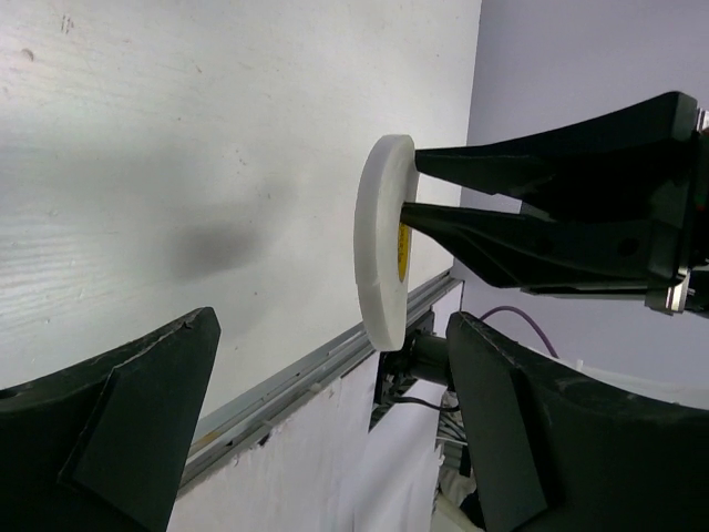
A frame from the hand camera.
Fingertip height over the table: 0.113 meters
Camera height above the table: 0.183 meters
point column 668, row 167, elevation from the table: 0.212 meters
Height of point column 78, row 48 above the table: 0.000 meters
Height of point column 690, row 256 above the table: 0.223 meters
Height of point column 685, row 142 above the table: 0.214 meters
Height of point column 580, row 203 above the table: 0.183 meters
